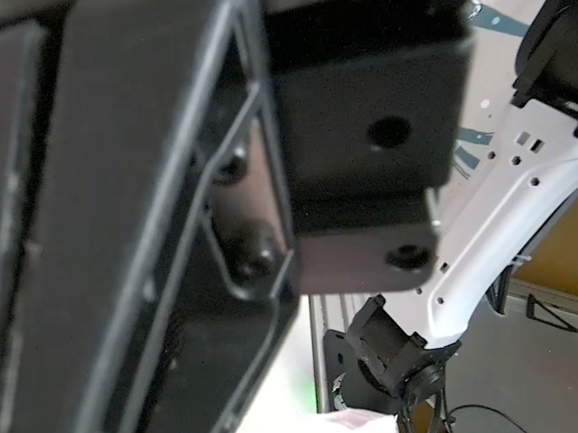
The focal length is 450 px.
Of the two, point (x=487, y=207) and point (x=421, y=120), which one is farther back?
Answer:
point (x=487, y=207)
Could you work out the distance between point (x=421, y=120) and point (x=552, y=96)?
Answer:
approx. 0.342 m
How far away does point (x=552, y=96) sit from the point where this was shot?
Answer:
approx. 0.377 m
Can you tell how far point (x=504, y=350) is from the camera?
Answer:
approx. 0.723 m
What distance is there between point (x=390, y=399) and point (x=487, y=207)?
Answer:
approx. 0.206 m
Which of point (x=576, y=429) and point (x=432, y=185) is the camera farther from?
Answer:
point (x=576, y=429)
